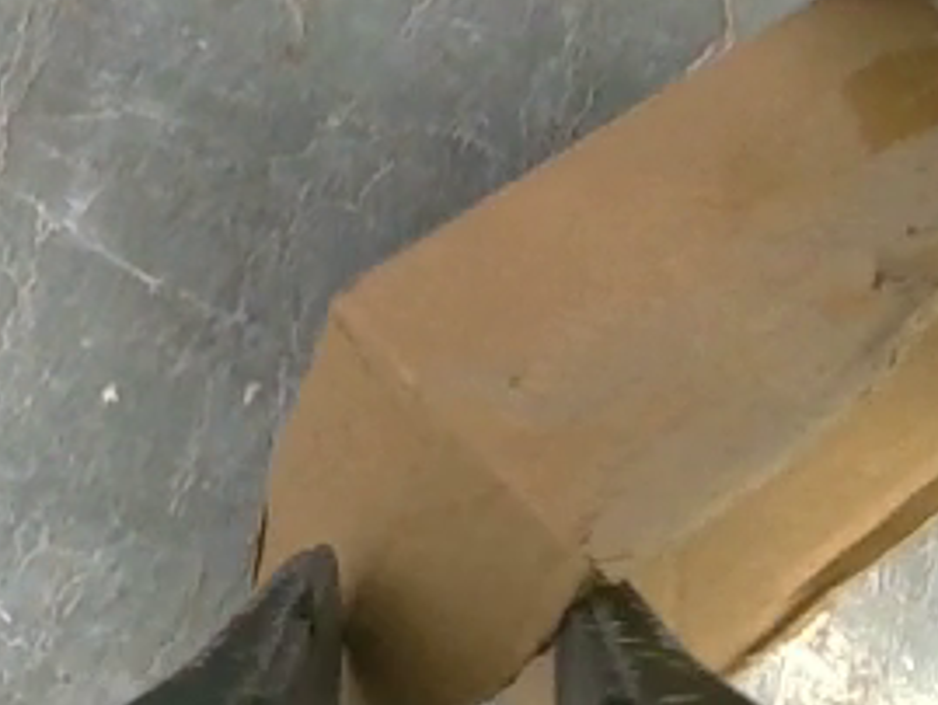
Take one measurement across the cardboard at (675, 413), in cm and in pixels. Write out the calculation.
True size ≈ 6.1 cm
Endpoints: (527, 174), (801, 616)
Size in the image = √((801 − 527)² + (616 − 174)²) = 520 px
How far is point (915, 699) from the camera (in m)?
0.267
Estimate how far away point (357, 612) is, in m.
0.157
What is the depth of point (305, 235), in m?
0.266
